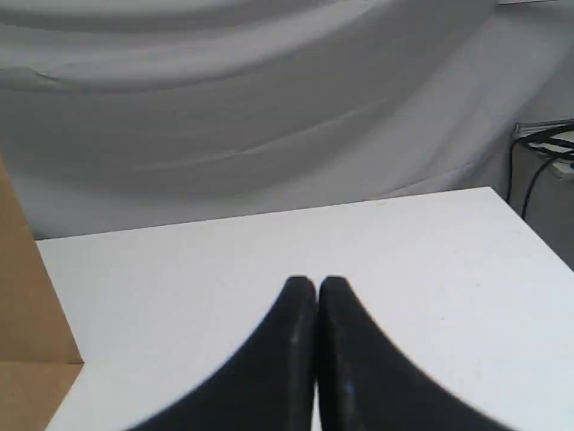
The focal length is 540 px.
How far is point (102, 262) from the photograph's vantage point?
2.075 ft

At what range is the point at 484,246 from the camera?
1.844 ft

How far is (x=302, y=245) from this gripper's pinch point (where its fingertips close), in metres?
0.489

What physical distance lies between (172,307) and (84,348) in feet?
0.269

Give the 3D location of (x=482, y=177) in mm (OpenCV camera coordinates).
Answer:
(385, -74, 1052)

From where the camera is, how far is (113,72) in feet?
2.931

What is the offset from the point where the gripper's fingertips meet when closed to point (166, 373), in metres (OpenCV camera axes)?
(-0.102, 0.103, 0.330)

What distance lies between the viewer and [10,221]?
0.395 metres

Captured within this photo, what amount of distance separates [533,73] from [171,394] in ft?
2.824

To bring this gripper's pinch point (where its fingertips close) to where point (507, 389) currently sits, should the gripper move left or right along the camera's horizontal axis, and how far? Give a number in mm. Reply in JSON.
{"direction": "right", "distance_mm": 150}

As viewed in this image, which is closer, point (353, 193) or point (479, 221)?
point (479, 221)

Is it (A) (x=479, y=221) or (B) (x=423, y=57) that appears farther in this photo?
(B) (x=423, y=57)

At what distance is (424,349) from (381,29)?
1.934 ft

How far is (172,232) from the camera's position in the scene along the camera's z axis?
0.678 metres

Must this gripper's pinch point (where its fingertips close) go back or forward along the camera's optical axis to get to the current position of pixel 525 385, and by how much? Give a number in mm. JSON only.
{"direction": "forward", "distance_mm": 270}

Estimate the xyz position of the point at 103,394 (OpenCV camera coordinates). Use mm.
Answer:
(-141, 137, 440)

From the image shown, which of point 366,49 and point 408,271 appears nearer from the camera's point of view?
point 408,271

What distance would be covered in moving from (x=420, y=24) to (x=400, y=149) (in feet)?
0.717

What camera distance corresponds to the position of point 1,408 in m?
0.406

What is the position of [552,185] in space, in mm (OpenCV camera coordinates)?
(489, -54, 981)

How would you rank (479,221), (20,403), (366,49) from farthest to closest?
1. (366,49)
2. (479,221)
3. (20,403)

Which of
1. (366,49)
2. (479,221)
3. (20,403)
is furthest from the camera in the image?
(366,49)

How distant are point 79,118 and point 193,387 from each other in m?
0.646

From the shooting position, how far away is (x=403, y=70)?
0.909 meters

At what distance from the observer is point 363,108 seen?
940 millimetres

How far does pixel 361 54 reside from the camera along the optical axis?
88.0cm

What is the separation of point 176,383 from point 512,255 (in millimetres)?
340
